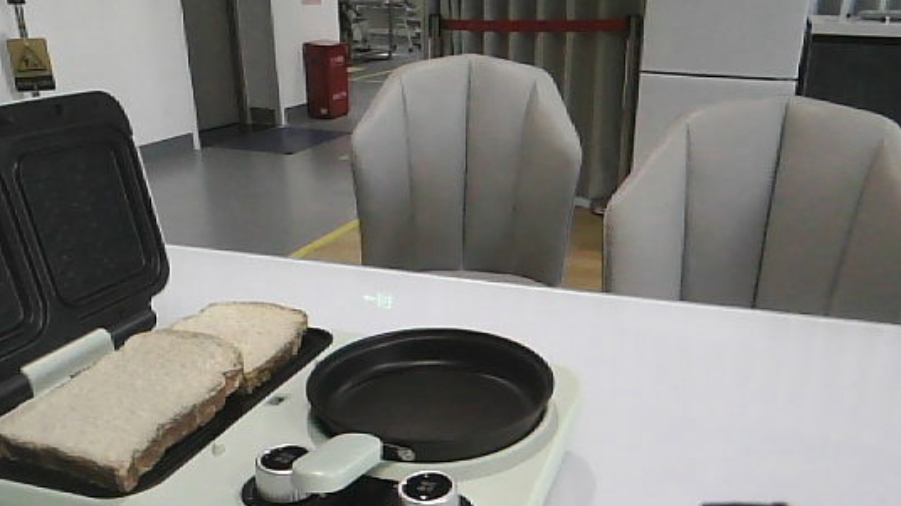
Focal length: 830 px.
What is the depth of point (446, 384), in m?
0.595
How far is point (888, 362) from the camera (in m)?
0.785
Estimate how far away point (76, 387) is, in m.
0.526
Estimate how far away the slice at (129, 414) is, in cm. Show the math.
Real size ≈ 13.2 cm
Opposite edges: (44, 467), (236, 349)
Size in the image = √((236 - 44)² + (467 - 349)²) = 225 px
Depth = focal length · real size / size in the image = 830 · 13.2 / 225 = 48.7 cm
